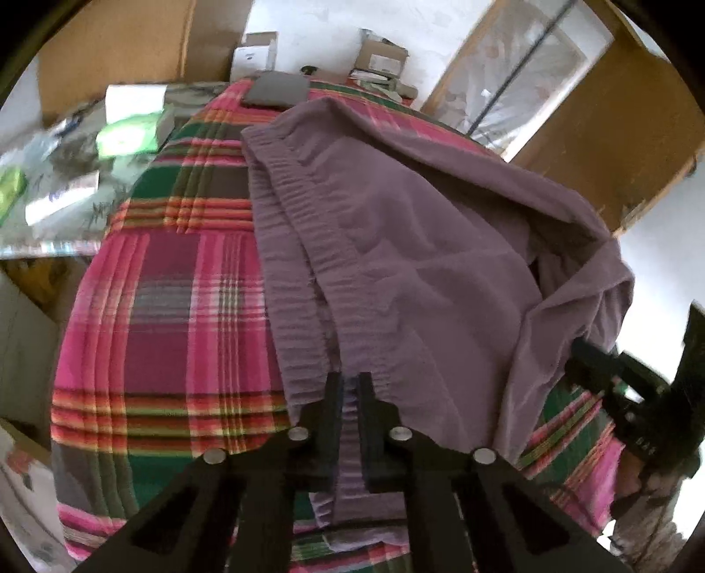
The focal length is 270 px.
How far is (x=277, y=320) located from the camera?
0.137 m

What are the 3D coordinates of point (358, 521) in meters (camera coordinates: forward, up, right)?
(0.103, -0.103, 0.004)

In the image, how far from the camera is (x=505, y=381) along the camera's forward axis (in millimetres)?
164

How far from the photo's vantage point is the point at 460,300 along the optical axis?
0.554 feet

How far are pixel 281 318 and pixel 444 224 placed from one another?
132mm

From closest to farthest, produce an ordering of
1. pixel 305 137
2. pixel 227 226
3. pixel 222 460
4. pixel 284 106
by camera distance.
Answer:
pixel 222 460 < pixel 227 226 < pixel 305 137 < pixel 284 106

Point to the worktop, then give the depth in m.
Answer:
[168, 309], 0.122 m

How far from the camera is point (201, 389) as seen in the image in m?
0.113

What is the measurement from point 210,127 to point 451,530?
1.016ft

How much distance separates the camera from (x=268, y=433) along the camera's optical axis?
4.61 inches

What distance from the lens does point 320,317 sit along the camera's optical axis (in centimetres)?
14.0

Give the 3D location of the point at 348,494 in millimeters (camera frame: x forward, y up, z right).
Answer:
(109, -90, 0)

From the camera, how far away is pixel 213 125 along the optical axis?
19.3 centimetres

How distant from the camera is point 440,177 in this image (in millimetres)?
218

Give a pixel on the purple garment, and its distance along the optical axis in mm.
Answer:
[419, 265], 170 mm

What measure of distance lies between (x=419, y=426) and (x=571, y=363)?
144 millimetres

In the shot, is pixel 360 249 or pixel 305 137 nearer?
pixel 360 249

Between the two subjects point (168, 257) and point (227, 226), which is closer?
point (168, 257)
